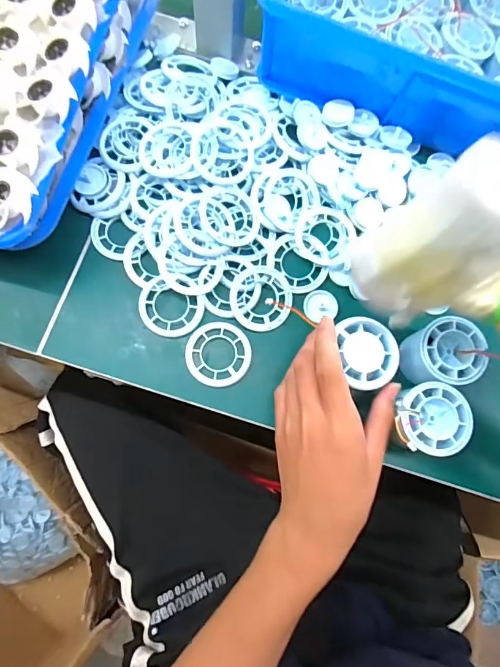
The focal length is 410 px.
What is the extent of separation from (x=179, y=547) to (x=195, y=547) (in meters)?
0.02

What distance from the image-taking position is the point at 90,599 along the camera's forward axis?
2.003ft

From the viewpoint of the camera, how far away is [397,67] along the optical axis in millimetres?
353

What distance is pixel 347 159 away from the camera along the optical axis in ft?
1.31

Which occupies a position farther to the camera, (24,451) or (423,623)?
(24,451)

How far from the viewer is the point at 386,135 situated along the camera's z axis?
401mm

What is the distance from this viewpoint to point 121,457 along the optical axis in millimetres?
512

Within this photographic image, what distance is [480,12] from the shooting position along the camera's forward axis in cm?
39.7

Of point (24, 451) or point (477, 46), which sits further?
point (24, 451)

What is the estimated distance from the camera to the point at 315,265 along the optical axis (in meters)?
0.38

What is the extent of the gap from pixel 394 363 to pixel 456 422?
0.07 metres

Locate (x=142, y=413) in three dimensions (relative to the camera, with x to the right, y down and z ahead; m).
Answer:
(-0.141, 0.105, 0.536)

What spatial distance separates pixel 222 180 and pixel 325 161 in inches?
4.09

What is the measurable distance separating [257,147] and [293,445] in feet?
0.89

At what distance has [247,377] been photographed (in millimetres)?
361

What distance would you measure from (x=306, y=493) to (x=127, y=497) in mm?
299

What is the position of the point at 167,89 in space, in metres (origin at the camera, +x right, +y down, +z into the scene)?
(-0.078, -0.230, 0.384)

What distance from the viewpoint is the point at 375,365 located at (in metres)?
0.32

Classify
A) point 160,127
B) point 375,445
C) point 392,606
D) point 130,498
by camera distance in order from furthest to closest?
point 130,498 → point 392,606 → point 160,127 → point 375,445

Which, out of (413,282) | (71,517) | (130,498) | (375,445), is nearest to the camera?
(413,282)

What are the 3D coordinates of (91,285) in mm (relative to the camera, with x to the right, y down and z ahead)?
(-146, -44, 374)

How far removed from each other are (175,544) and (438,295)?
0.44m

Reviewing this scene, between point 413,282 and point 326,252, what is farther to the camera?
point 326,252
